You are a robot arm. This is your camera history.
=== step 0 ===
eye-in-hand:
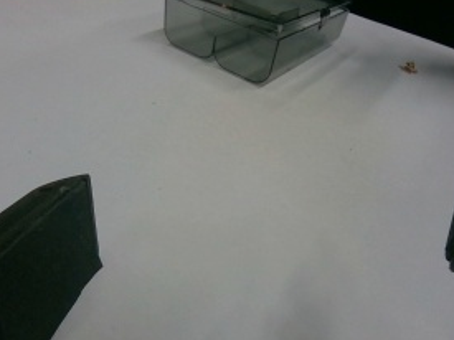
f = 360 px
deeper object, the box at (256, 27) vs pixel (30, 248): the box at (256, 27)
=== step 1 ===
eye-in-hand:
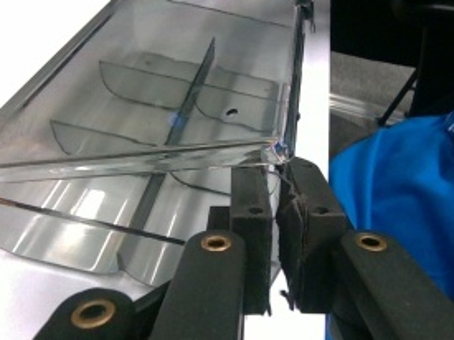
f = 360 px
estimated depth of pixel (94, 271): 15.6 centimeters
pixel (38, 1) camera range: 31.5 centimeters
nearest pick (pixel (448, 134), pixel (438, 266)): pixel (438, 266)
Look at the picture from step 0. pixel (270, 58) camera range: 30.5 centimeters
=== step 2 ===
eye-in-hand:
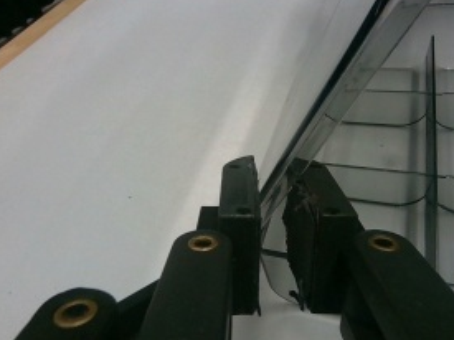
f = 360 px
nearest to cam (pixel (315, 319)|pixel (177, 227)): pixel (315, 319)
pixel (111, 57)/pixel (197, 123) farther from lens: pixel (111, 57)
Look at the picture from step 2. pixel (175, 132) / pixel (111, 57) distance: 15.3 centimeters
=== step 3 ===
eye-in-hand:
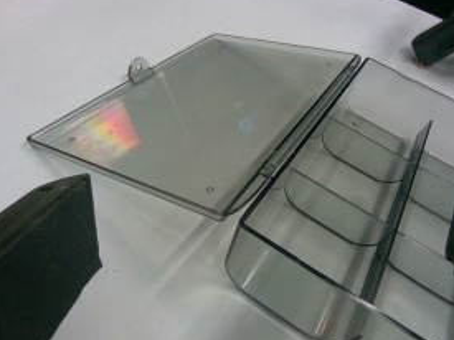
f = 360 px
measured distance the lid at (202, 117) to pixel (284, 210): 8.4 centimeters
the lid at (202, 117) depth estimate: 23.8 centimeters
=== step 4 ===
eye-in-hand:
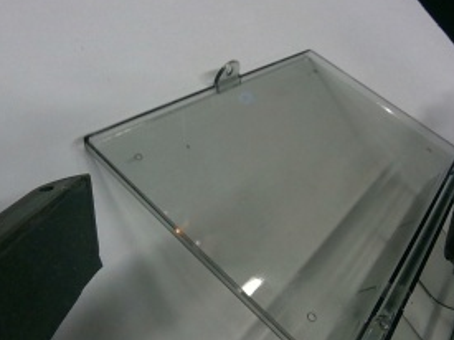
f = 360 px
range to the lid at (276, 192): 18.5 centimeters
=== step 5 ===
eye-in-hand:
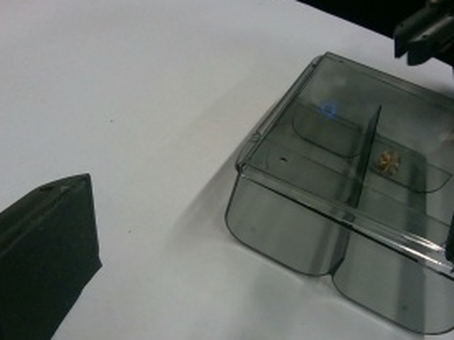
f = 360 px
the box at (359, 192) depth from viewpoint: 21.3 centimeters
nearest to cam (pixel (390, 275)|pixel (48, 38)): pixel (390, 275)
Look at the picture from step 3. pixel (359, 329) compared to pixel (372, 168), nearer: pixel (359, 329)
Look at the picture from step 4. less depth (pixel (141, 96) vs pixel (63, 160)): pixel (63, 160)
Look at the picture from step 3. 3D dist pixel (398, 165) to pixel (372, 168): 2.3 centimeters
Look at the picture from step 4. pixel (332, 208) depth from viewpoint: 20.0 centimeters
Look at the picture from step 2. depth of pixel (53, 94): 32.9 centimeters
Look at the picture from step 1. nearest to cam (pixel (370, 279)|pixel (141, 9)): pixel (370, 279)
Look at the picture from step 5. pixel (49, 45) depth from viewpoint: 29.5 centimeters
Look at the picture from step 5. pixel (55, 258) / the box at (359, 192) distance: 18.0 centimeters
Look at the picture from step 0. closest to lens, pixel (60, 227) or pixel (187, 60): pixel (60, 227)
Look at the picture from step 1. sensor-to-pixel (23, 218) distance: 13.1 centimeters
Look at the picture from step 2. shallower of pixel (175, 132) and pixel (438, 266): pixel (438, 266)
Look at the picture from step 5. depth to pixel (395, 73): 43.4 centimeters
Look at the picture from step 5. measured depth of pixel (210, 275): 17.3 centimeters
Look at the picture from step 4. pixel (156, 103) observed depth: 17.3 centimeters
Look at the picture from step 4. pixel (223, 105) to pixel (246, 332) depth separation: 5.3 centimeters
